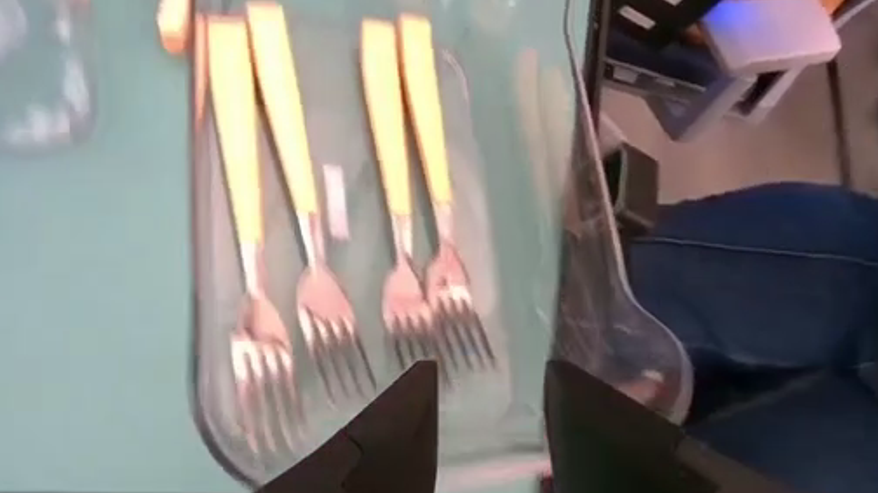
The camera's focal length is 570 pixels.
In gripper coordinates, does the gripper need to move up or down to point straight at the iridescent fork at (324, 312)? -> down
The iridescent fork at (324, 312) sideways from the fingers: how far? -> left 6.4 cm
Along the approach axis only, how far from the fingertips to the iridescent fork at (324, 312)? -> 14.9 cm
